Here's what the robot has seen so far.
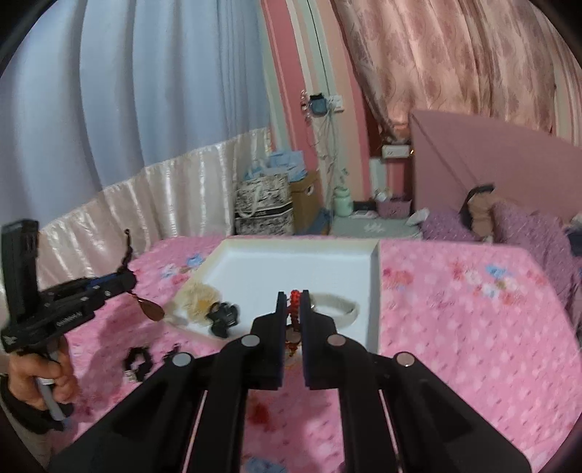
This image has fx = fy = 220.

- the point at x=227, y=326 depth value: 30.5 centimeters.
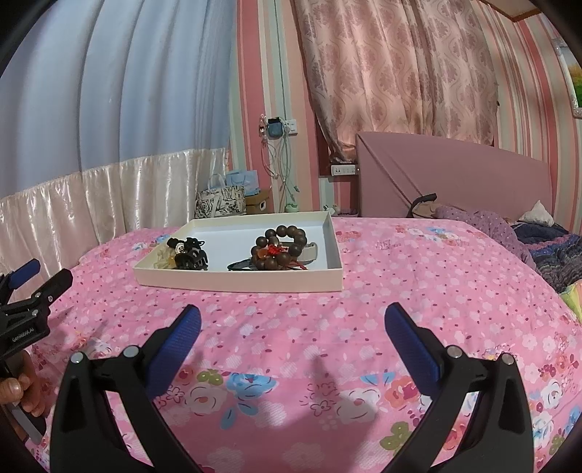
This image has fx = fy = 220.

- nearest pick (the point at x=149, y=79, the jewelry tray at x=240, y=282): The jewelry tray at x=240, y=282.
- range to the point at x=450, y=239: 36.8 centimeters.
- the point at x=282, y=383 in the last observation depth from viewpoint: 15.9 centimeters.
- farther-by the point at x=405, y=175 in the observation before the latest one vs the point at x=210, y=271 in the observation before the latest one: 65.6 centimeters.
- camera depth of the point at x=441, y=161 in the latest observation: 108.9 centimeters.
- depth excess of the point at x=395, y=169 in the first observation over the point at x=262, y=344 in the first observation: 102.4 centimeters.
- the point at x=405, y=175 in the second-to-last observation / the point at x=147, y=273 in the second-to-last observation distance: 124.8 centimeters.
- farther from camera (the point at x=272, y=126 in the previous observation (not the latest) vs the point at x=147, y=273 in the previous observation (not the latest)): The point at x=272, y=126 in the previous observation (not the latest).
